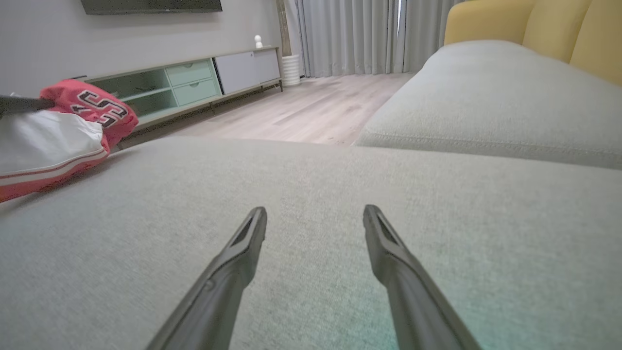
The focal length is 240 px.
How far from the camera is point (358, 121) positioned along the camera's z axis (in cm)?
158.7

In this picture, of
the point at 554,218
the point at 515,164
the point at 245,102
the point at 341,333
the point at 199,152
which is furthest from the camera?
the point at 245,102

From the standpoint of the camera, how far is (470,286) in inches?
4.59

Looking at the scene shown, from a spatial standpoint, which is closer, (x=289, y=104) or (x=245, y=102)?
(x=289, y=104)

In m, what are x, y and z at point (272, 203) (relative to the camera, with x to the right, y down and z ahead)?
(-0.033, 0.008, 0.200)

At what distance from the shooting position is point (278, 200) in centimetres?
20.4

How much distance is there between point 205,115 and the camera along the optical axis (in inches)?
91.15

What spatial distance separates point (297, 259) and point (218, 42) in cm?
294.8

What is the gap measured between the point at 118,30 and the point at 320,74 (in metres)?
2.548

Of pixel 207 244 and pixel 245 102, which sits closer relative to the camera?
pixel 207 244

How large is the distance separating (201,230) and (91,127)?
0.302 meters

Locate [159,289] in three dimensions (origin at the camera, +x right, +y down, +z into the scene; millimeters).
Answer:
(-91, 57, 142)

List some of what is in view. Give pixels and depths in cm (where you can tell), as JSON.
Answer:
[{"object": "garment", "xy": [59, 126], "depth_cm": 30.7}, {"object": "yellow backrest", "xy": [534, 24]}, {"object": "low cabinet", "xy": [194, 82], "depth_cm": 196.0}]

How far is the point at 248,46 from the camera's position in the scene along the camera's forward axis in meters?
2.751

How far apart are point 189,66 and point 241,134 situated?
818 mm

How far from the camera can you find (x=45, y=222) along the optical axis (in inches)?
9.22

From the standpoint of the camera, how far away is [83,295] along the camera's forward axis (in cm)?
14.7

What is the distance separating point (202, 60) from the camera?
198.3 cm
